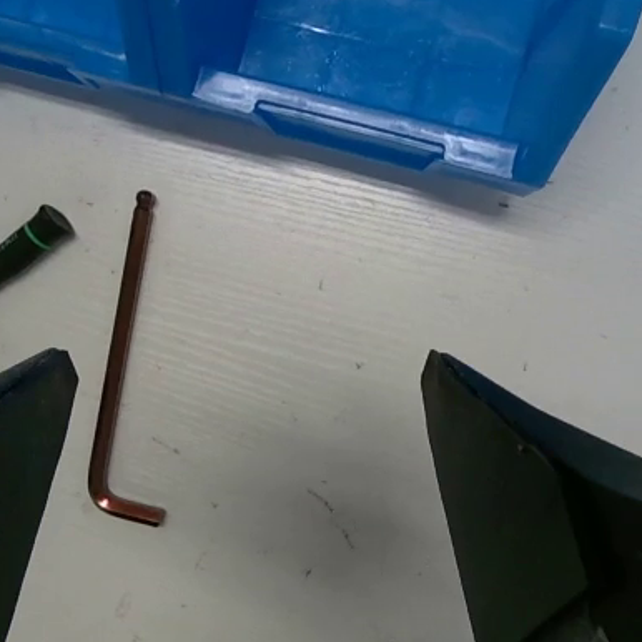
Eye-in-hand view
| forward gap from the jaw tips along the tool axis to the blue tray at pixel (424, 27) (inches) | 7.8 |
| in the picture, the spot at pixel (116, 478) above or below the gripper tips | below |
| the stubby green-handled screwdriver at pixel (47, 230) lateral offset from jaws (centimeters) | left 10.2 |
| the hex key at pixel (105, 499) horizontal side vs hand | left |
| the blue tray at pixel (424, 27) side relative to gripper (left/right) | right |
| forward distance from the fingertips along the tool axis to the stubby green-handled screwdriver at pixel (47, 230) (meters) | 0.135 |
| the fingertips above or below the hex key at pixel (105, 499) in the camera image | above |
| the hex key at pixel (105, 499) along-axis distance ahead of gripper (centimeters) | 4.2 |
